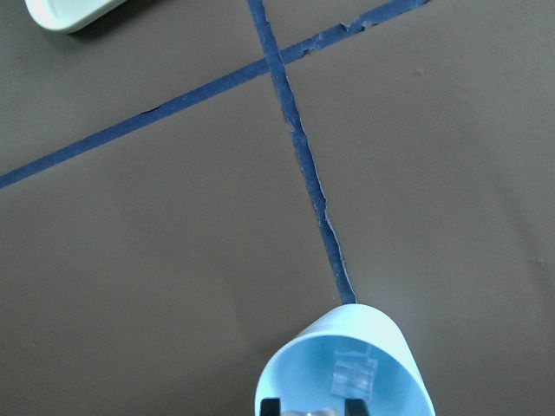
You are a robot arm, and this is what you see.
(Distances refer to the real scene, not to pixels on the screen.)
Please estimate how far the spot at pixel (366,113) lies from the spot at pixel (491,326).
14.3 cm
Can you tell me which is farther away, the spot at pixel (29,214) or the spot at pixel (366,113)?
the spot at pixel (29,214)
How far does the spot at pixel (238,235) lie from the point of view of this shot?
27.0 cm
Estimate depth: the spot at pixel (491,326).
22.8 cm
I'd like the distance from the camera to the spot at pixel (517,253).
22.3 cm
